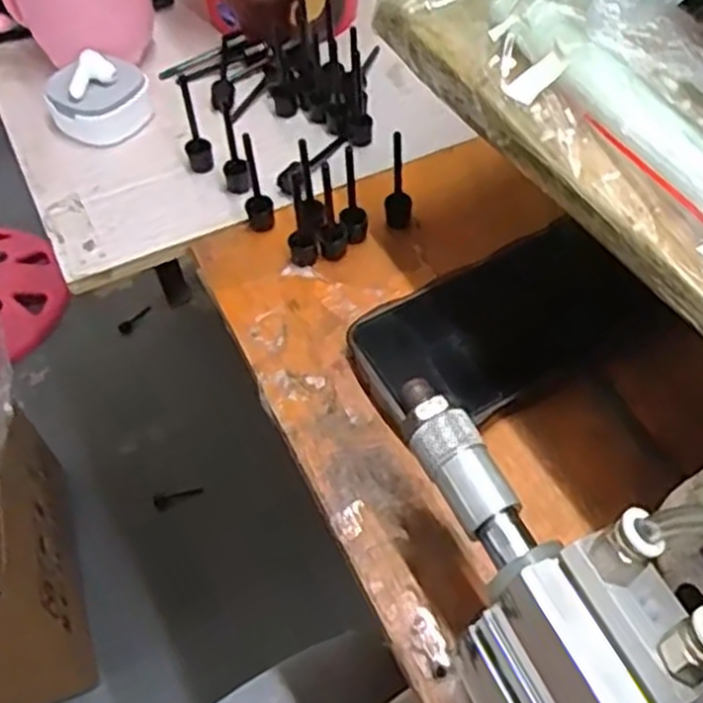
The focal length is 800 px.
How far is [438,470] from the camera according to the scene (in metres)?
0.282

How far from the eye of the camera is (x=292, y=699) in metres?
0.522

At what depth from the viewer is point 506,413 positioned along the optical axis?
0.366 m

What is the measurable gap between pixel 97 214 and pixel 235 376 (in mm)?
671

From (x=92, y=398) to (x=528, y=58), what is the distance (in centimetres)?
102.5

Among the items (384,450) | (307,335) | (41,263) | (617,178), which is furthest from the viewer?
(41,263)

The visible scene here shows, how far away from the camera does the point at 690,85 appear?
0.277 m

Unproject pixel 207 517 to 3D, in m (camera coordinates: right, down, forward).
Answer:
(-0.190, 0.220, 1.128)

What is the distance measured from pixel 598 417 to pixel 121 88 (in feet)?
1.097

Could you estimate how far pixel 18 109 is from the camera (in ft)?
1.719

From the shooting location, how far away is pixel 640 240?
0.256 meters

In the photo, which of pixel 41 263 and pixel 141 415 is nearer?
pixel 141 415

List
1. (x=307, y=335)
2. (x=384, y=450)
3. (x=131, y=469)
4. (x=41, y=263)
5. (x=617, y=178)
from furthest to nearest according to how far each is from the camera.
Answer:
(x=41, y=263), (x=131, y=469), (x=307, y=335), (x=384, y=450), (x=617, y=178)

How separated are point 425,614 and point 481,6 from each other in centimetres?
25.0

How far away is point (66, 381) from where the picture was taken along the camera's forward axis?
4.117ft

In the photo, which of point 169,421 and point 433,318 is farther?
point 169,421

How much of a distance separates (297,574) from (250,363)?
0.781 m

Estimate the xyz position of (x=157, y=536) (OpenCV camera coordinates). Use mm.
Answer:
(-253, 242, 1124)

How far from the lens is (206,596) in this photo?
1120 mm

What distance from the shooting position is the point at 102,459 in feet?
3.689

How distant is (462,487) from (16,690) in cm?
85.2

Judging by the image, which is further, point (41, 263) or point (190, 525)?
point (41, 263)

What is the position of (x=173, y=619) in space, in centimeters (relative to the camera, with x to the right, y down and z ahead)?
(-22.8, 34.7, 111.7)
